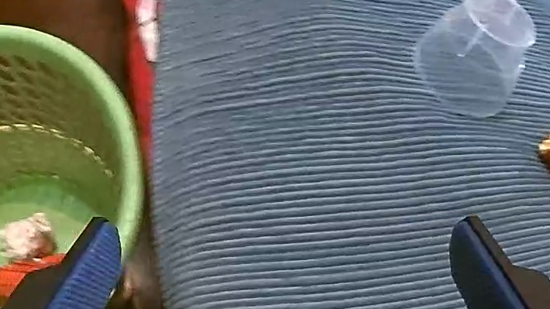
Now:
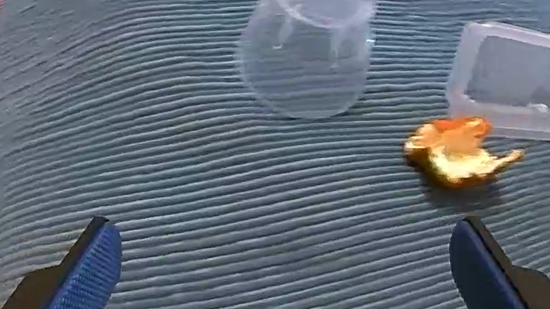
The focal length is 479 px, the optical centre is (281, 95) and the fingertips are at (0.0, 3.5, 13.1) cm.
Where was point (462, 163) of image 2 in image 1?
out of view
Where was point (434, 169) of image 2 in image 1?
out of view
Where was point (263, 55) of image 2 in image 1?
[442, 61]
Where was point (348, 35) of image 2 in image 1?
[517, 53]
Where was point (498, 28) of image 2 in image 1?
out of view
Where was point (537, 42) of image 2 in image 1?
out of view
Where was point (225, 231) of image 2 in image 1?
[416, 196]
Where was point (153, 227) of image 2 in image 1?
[356, 187]
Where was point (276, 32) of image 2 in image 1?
[462, 43]
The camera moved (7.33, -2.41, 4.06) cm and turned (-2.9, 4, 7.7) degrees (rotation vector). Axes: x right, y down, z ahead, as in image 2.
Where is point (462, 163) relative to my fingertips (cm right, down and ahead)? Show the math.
In image 1: out of view, so can't triangulate
Estimated depth ~ 18.8 cm
Right of the camera ~ 7.5 cm
Down from the camera ~ 2.8 cm
Offset = (right, down, depth) - fingertips = (7.5, 2.8, 18.8) - (0.0, 3.5, 13.1) = (7.5, -0.7, 5.7) cm
Would the fingertips close on that exact spot? no
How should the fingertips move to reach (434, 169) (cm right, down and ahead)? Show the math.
In image 1: out of view, so can't triangulate
Estimated depth ~ 18.7 cm
Right of the camera ~ 6.3 cm
Down from the camera ~ 3.0 cm
Offset = (right, down, depth) - fingertips = (6.3, 3.0, 18.7) - (0.0, 3.5, 13.1) = (6.3, -0.5, 5.6) cm
Would the fingertips close on that exact spot? no
